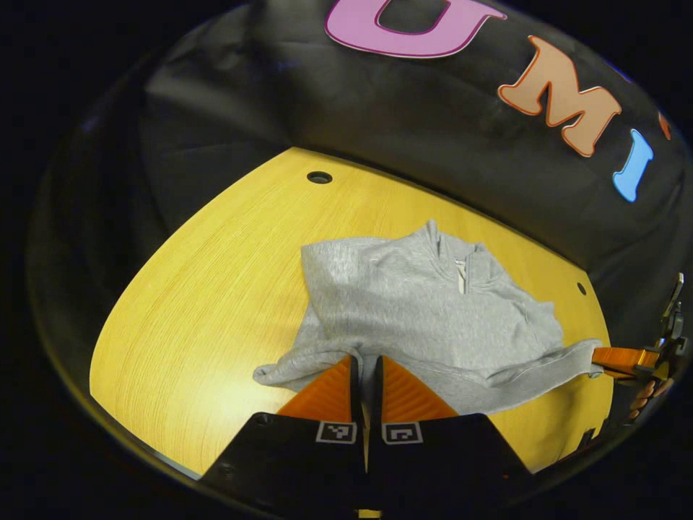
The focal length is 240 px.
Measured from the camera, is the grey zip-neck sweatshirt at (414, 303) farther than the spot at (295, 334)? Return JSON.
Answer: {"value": true}
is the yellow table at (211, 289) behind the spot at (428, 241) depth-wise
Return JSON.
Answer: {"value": false}
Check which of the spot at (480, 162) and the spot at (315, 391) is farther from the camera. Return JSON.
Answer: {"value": "spot at (480, 162)"}
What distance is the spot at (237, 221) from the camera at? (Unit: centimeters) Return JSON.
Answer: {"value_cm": 32.2}
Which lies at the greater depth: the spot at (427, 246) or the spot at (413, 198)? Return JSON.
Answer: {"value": "spot at (413, 198)"}
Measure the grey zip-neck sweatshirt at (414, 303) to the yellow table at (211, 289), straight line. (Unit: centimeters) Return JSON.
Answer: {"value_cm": 24.4}
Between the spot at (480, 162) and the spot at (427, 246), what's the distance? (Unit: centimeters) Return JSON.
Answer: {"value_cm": 26.0}
